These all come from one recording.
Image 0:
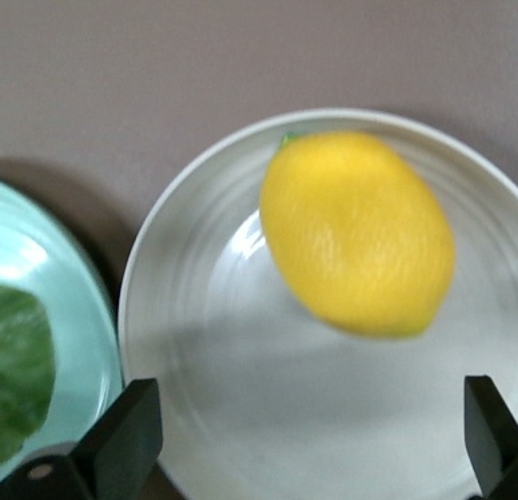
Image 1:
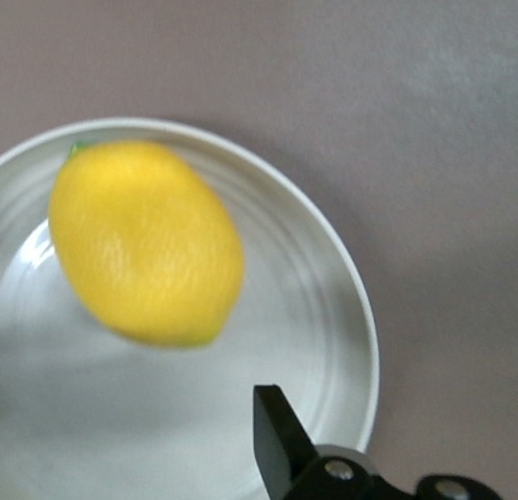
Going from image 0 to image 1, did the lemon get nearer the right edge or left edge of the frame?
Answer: left edge
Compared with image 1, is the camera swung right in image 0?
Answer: no
